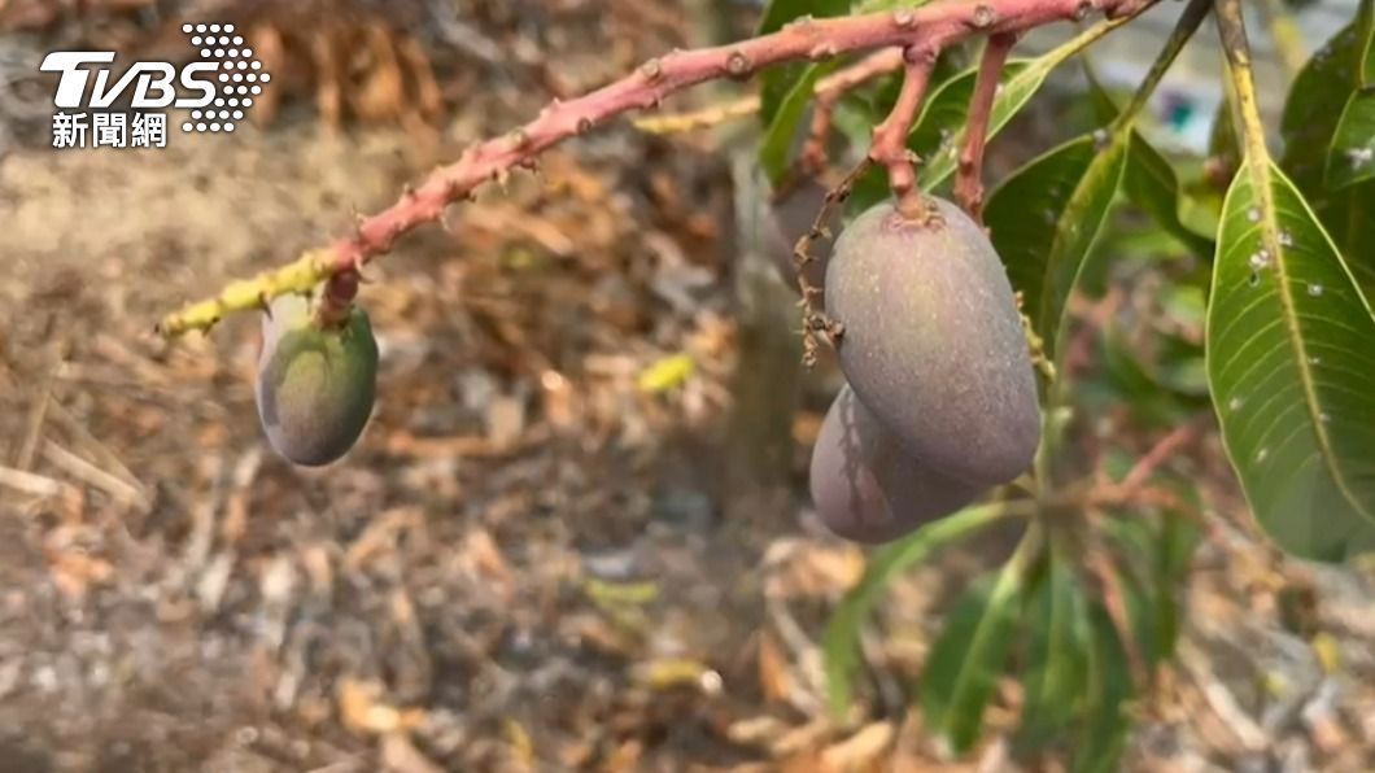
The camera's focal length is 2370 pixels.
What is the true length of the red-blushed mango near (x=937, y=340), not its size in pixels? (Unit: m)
0.08 meters
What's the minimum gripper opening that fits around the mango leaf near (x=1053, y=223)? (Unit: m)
0.04 meters
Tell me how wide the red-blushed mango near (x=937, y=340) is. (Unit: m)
0.05 meters
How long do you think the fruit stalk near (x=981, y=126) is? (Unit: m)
0.05 meters
